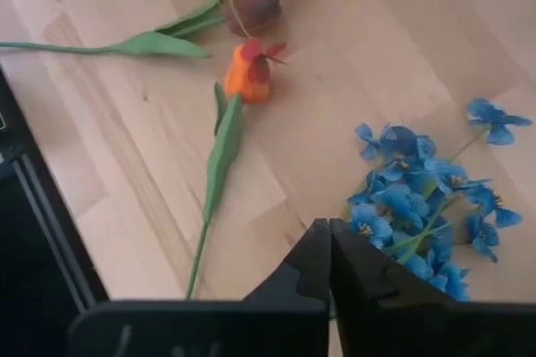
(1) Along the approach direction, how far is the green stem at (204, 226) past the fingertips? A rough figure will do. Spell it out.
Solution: One hundred thirty-two millimetres.
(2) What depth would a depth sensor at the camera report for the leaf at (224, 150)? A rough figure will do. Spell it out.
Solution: Two hundred forty-six millimetres.
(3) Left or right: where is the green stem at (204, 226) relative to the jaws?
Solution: Left.
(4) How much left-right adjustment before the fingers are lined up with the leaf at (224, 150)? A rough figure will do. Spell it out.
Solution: Left: sixty-five millimetres.
